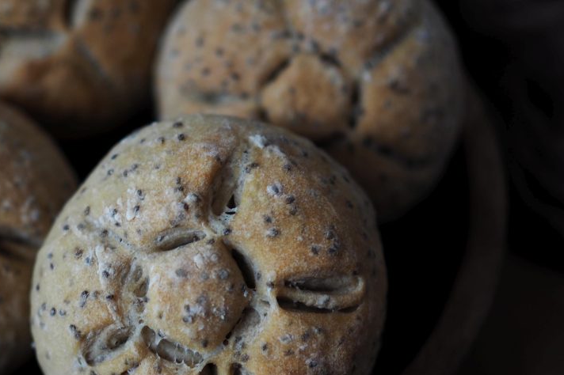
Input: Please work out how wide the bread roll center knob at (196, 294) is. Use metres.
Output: 0.027 metres
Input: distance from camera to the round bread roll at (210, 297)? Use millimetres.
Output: 287 millimetres
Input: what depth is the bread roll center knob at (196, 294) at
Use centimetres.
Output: 28.7 centimetres
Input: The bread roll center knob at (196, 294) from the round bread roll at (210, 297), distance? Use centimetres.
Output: 0.3 centimetres
